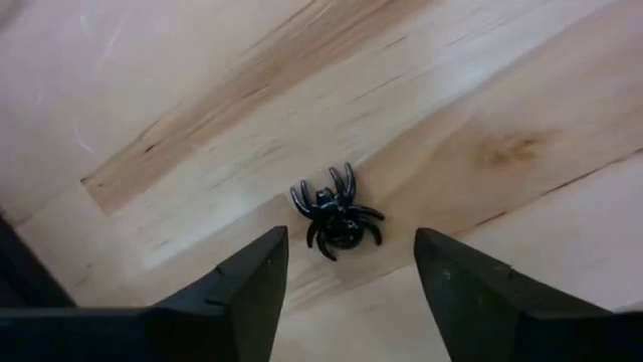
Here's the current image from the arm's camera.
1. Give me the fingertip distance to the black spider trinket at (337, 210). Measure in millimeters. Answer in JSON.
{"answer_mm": 13}
